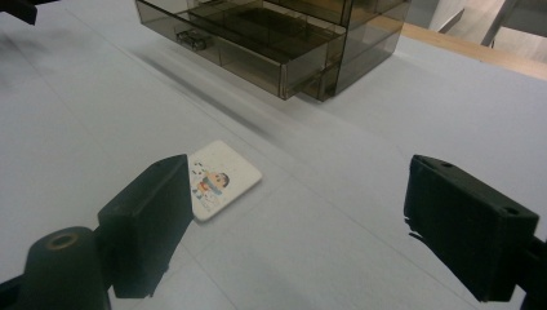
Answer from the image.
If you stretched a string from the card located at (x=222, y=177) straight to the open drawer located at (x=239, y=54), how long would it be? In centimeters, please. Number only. 10.2
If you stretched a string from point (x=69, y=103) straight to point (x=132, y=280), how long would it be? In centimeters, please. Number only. 28.8
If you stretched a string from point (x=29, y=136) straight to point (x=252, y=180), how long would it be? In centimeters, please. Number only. 21.1
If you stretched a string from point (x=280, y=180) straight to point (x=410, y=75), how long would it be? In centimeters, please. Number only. 21.3
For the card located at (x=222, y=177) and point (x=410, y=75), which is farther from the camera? point (x=410, y=75)
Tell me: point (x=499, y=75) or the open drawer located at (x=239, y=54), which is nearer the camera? open drawer located at (x=239, y=54)
